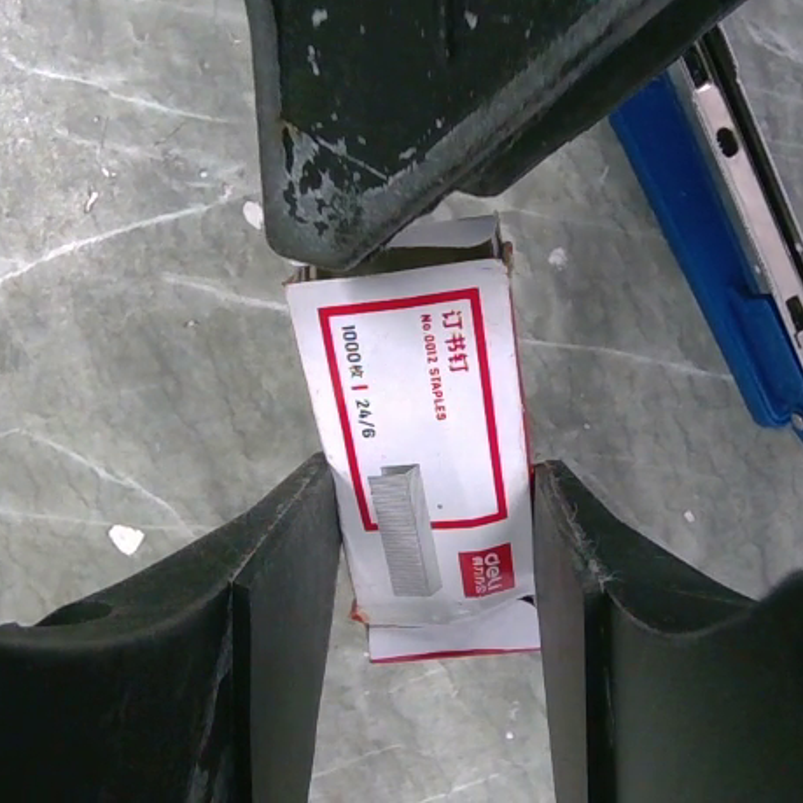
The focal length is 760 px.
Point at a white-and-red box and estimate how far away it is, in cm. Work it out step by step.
Position in the image: (408, 340)
Endpoints: (326, 452), (522, 407)
Span in pixels = sqrt((522 - 326)^2 + (452 - 407)^2) = 201 px
Physical span: about 3.5 cm
Distance from the camera = focal length * physical span / span in pixels = 760 * 3.5 / 201 = 13.2 cm
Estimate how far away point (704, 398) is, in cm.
25.4
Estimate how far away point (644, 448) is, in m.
0.253
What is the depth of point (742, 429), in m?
0.257
